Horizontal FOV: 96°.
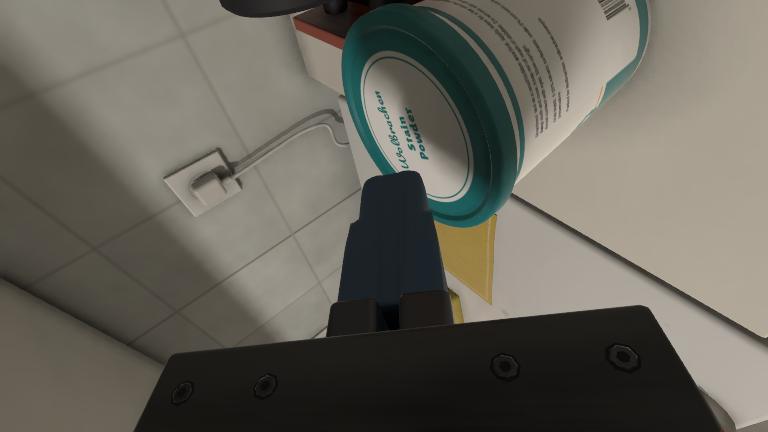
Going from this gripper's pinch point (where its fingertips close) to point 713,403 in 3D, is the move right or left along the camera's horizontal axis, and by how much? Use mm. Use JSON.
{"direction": "right", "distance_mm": 271}

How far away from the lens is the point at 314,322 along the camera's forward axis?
95.7 centimetres

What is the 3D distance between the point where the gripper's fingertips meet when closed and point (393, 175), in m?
0.02

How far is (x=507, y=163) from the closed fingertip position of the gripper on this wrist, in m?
0.04

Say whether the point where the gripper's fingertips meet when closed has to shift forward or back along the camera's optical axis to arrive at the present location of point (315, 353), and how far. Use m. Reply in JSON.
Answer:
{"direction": "back", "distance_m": 0.063}

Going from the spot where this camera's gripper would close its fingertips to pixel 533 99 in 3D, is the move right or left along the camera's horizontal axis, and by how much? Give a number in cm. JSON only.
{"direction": "right", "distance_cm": 5.2}

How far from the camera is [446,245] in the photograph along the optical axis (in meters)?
0.53

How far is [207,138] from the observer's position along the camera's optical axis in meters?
0.51

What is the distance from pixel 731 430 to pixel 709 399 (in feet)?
0.09

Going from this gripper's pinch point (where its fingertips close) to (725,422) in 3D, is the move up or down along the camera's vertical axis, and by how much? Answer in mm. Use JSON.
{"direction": "down", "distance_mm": 173}

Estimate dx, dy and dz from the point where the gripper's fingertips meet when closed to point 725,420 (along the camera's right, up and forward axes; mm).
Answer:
(277, -171, 160)

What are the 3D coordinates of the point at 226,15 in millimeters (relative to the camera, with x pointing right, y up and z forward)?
(-201, 255, 445)

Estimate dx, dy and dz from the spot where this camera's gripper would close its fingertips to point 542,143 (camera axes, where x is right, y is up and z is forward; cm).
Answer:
(6.2, 3.0, 2.1)

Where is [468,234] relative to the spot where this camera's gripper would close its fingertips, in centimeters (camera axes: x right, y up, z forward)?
(10.5, -2.6, 33.1)

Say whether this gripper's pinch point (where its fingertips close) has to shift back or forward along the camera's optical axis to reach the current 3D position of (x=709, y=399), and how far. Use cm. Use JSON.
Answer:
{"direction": "forward", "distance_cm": 16.6}

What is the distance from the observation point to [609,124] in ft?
0.73

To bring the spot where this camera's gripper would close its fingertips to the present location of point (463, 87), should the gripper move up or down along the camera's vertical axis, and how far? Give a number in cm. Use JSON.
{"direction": "up", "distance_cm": 4.5}

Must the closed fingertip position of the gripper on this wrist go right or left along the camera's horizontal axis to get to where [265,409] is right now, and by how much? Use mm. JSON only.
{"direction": "left", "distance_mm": 28}
